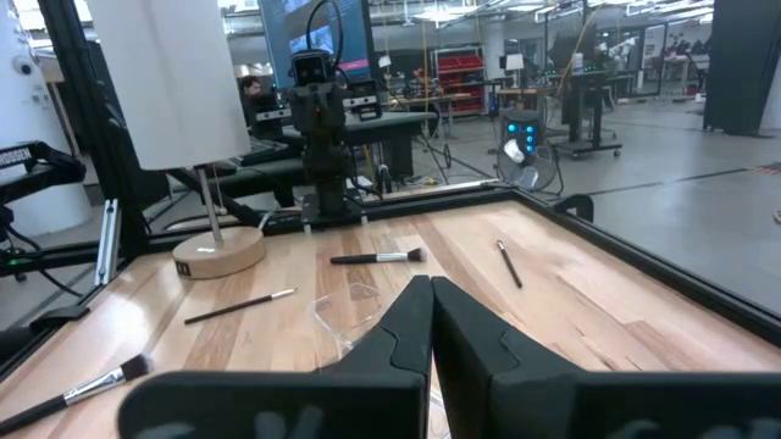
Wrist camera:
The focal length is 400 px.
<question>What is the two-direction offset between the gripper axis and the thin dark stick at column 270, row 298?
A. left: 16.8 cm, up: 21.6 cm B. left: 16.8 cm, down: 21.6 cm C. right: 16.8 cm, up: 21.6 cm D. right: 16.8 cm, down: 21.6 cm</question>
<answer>B.</answer>
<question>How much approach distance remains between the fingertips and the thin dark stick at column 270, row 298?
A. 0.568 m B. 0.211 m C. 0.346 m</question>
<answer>C.</answer>
